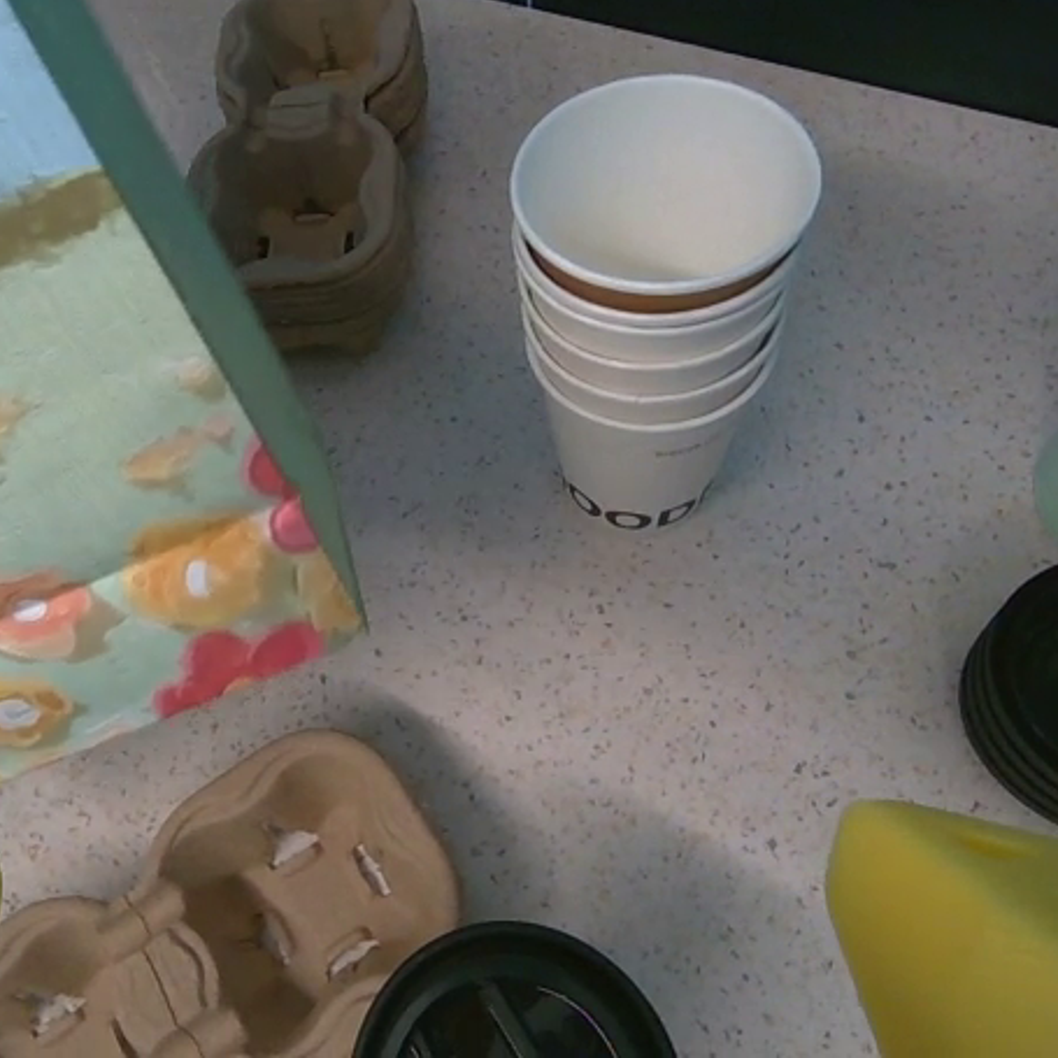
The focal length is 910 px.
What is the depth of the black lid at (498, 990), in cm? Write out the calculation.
True size ≈ 6.8 cm
Opposite edges: (382, 990), (635, 990)
Size in the image = 635 - 382 = 253 px
Distance from the camera = focal length · true size / size in the image = 910 · 6.8 / 253 = 24.5 cm
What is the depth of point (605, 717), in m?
0.370
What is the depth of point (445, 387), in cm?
46.3
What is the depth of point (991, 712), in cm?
30.7
